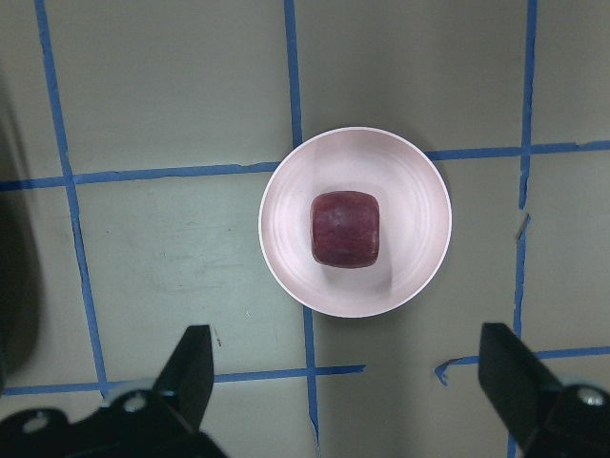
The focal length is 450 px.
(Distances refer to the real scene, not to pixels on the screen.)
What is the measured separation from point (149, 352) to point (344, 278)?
23.4cm

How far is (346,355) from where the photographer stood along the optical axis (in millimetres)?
507

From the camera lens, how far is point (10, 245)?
468 mm

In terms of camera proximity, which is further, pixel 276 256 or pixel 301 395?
pixel 301 395

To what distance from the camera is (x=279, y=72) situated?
17.36 inches

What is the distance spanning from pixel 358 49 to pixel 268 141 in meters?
0.127

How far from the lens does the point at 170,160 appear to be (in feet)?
1.494

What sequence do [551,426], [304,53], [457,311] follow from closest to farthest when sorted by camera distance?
[551,426] → [304,53] → [457,311]

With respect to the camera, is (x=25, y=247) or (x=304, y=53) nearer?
(x=304, y=53)

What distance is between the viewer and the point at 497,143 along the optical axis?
462 millimetres

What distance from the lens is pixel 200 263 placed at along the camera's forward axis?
479mm

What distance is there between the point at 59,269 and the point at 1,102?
0.578ft

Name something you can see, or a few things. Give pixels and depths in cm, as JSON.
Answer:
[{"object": "apple", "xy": [345, 228], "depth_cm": 39.8}, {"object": "plate", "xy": [287, 262], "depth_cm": 47.2}]

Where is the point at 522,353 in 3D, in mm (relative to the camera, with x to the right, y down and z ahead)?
(57, 34, 121)

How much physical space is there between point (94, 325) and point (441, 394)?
0.401 metres

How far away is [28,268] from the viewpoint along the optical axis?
1.553ft

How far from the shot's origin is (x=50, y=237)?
0.467 metres

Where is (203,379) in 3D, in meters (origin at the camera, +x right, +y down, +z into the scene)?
(-0.033, 0.046, 0.134)
